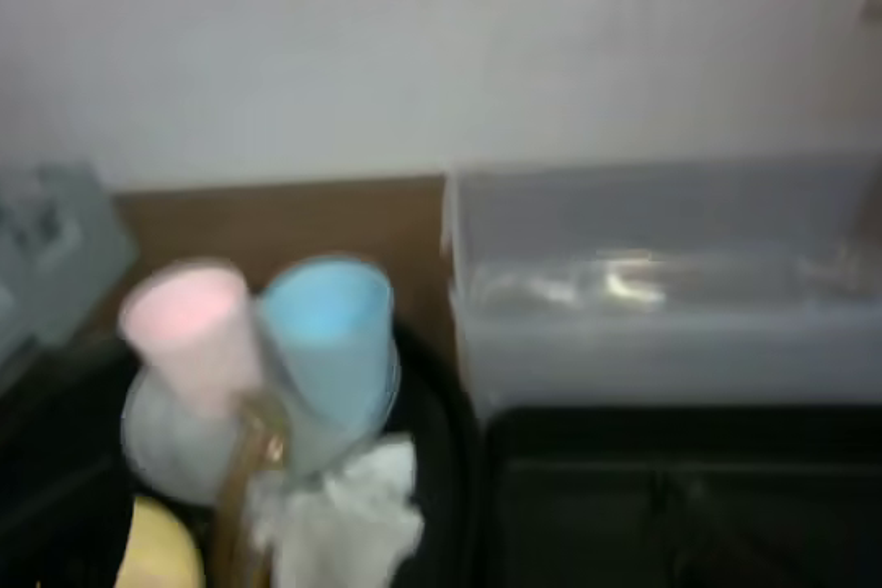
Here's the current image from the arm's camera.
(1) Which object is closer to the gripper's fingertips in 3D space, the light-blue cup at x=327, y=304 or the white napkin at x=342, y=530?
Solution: The white napkin.
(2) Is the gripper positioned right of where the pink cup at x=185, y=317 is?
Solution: Yes.
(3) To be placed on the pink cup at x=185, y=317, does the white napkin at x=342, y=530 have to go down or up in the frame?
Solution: Up.
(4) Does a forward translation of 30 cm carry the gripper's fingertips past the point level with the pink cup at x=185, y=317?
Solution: Yes.
